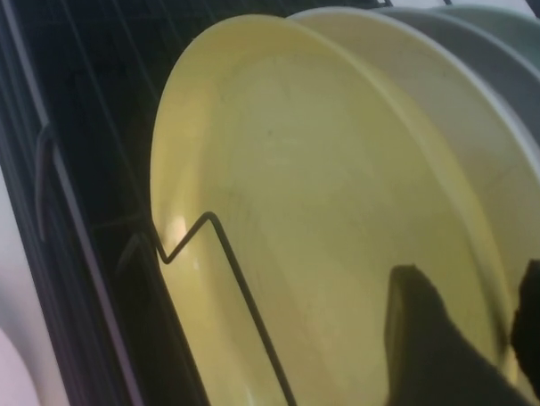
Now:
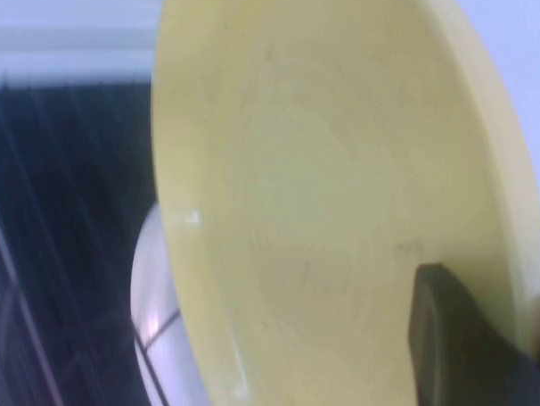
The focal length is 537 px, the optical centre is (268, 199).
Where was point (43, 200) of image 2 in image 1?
[96, 67]
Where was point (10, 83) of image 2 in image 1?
out of view
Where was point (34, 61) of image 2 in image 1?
out of view
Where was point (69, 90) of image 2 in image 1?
out of view
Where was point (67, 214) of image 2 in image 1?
[124, 86]
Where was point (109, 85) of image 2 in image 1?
out of view
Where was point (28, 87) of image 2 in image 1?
out of view
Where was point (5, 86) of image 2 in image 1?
out of view
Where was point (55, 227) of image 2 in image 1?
[110, 101]
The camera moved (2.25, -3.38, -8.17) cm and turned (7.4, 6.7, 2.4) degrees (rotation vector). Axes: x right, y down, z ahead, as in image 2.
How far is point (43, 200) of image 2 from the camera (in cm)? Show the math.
Same point in image 1: (96, 67)
Lens distortion: small
With the camera's turn undone = (96, 67) rotated by (-7.4, -6.7, -2.4) degrees = (24, 143)
Shift in y = 143 - 200 = -57 px
Pixels from centre = 143 - 199 = -56 px
Depth = (focal length × move down - pixels from centre × move ahead) / shift = (537 × (-3.38) - (-56) × (-8.17)) / (-57) = (-1815.06 - 457.52) / (-57) = -2272.58 / (-57) = 39.9 cm
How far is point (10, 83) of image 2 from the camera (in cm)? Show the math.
Same point in image 1: out of view, so can't triangulate
Depth by eye ≈ 45.8 cm
